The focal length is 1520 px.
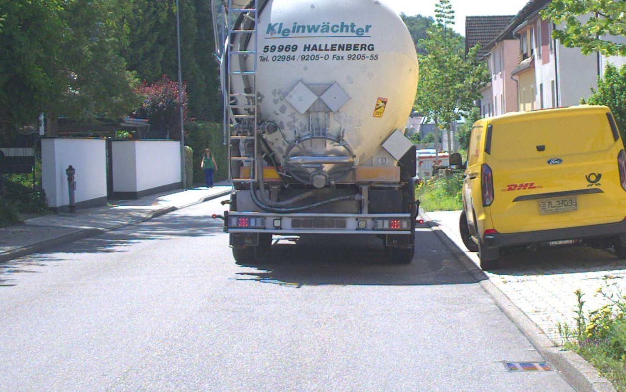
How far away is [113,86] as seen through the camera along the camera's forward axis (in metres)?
46.7

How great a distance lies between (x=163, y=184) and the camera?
51335mm

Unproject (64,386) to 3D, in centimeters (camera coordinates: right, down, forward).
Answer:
(-161, 122, 990)

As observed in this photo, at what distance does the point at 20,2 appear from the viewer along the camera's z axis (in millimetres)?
24090

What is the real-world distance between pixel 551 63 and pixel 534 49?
831 cm

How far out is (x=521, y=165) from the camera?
60.4ft

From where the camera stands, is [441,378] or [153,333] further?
[153,333]

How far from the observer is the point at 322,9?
60.5 ft

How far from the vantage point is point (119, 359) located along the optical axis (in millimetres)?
11251

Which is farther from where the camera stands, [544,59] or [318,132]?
[544,59]

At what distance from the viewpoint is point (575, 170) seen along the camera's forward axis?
18300 millimetres

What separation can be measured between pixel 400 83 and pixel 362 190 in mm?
1475

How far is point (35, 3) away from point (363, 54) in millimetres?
10068

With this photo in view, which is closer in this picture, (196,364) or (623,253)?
(196,364)

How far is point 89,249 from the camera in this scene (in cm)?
2476

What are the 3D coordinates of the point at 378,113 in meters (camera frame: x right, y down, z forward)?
(0.80, -1.00, 18.47)

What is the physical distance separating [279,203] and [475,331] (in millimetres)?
5918

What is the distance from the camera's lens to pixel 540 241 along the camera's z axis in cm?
1831

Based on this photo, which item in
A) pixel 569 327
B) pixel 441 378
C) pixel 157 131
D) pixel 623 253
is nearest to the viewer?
pixel 441 378

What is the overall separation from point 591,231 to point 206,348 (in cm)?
762

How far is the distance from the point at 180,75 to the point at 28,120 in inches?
1616

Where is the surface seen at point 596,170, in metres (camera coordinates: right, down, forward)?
(3.42, -0.30, 18.30)

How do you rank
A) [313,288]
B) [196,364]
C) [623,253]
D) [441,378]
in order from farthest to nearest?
1. [623,253]
2. [313,288]
3. [196,364]
4. [441,378]
